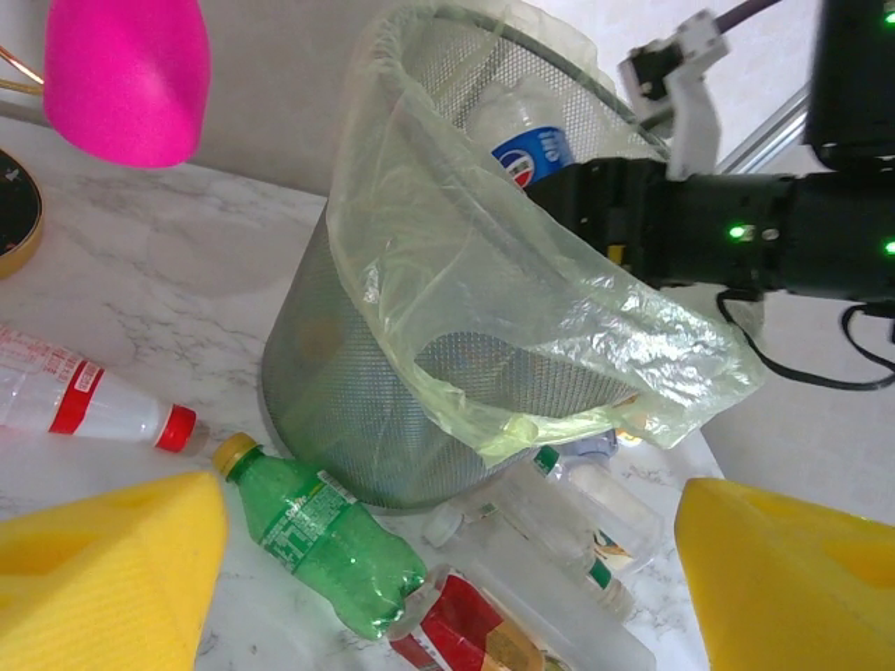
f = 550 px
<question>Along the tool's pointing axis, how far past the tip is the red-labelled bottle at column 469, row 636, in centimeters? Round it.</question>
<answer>14 cm.</answer>
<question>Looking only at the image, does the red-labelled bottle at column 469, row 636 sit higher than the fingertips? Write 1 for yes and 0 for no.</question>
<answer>0.</answer>
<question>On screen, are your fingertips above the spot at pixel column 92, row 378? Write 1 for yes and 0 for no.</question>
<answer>0.</answer>
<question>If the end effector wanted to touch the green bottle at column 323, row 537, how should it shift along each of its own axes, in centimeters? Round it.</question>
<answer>Left 8 cm, then down 21 cm, then forward 16 cm.</answer>
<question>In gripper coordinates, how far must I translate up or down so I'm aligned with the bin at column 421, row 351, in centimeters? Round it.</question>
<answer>Down 7 cm.</answer>
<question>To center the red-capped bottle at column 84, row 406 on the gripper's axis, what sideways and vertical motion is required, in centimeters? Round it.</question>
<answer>Left 22 cm, then down 13 cm.</answer>
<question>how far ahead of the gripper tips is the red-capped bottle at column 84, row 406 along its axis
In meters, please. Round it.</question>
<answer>0.19 m.</answer>
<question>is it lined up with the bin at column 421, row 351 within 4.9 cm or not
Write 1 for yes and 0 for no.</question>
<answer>0</answer>
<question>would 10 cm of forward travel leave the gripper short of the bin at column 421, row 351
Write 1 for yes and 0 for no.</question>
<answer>1</answer>
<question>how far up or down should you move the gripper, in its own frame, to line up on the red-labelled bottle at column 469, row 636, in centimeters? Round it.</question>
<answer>Down 27 cm.</answer>
